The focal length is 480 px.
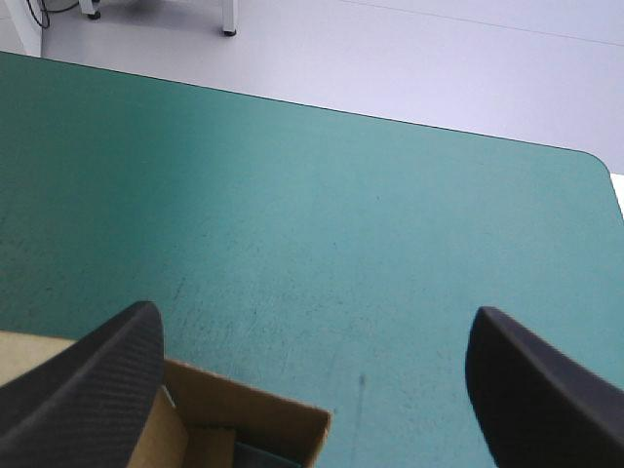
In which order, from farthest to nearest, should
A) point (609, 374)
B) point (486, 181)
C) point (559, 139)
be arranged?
1. point (559, 139)
2. point (486, 181)
3. point (609, 374)

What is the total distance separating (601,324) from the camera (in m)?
0.517

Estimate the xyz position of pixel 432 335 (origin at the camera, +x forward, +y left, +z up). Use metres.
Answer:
(0.485, -0.122, -0.125)

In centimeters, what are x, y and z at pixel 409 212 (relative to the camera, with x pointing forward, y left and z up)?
(57.2, -11.8, -0.1)

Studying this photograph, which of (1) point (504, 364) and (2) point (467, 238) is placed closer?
(1) point (504, 364)

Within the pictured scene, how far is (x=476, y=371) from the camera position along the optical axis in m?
0.116

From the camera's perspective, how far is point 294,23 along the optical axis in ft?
6.014

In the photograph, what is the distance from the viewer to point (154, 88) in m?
0.640

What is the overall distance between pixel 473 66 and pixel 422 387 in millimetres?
1606

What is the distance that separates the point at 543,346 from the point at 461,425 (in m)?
0.388

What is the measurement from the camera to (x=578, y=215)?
602 mm

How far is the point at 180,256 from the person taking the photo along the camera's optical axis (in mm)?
502

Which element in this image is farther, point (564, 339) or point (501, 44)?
point (501, 44)

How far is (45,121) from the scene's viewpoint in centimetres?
58.4

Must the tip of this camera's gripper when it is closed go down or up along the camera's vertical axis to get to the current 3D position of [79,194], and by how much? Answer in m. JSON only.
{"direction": "up", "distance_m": 0.051}

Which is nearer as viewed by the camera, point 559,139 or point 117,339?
point 117,339

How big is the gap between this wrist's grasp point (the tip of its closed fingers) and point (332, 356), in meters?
0.355

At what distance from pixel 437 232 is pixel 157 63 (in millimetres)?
1352

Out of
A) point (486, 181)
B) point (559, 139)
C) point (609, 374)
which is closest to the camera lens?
point (609, 374)

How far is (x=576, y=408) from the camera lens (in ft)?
0.253

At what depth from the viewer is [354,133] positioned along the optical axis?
63.9cm

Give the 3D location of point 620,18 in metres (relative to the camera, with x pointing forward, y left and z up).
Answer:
(2.130, -1.362, 0.851)

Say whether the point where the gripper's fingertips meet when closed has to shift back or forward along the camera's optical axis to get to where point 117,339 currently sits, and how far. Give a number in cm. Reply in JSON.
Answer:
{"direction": "back", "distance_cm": 2.5}

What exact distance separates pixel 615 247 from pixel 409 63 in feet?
4.358

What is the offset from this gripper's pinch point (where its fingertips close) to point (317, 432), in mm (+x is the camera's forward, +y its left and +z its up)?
(218, -3, -123)

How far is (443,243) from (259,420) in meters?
0.296

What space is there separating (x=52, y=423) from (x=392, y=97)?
5.482 ft
